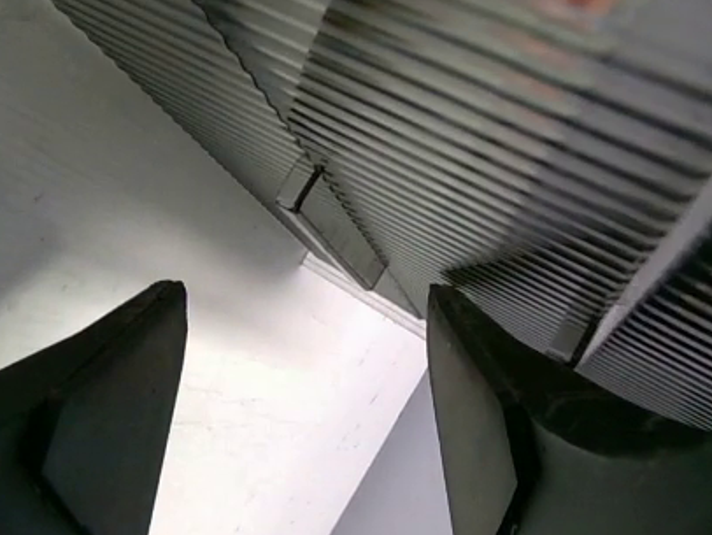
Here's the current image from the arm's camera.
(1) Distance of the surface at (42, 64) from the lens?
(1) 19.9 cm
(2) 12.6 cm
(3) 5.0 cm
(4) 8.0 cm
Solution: 2
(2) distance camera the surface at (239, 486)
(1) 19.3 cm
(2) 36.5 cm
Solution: 2
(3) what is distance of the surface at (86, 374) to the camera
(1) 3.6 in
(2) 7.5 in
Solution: 1
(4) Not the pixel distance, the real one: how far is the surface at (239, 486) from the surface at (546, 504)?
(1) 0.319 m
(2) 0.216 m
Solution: 1
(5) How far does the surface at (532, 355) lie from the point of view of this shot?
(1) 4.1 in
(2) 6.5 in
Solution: 1
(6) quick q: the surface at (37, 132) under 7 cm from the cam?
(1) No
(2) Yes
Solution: 1
